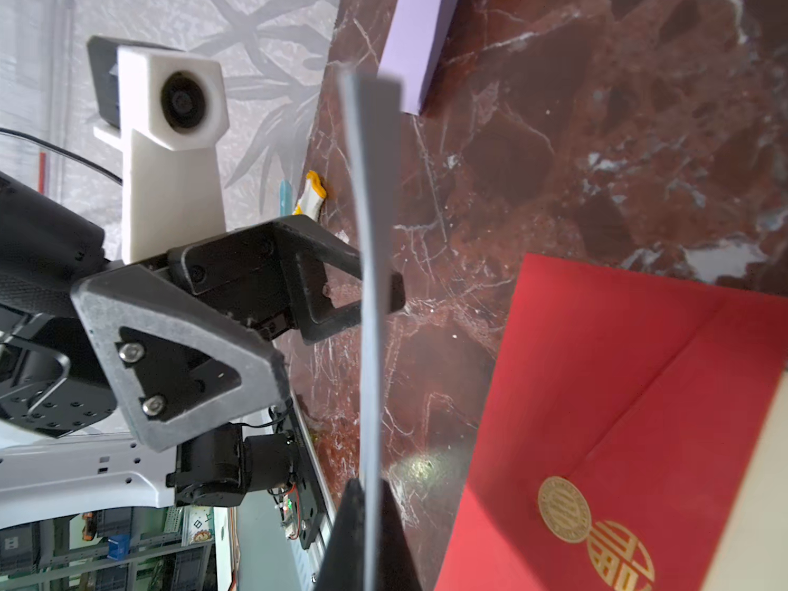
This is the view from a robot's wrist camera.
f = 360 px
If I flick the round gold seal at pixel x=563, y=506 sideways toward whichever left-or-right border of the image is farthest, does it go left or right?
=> left
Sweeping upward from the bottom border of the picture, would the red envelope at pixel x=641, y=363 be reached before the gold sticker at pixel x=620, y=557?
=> no
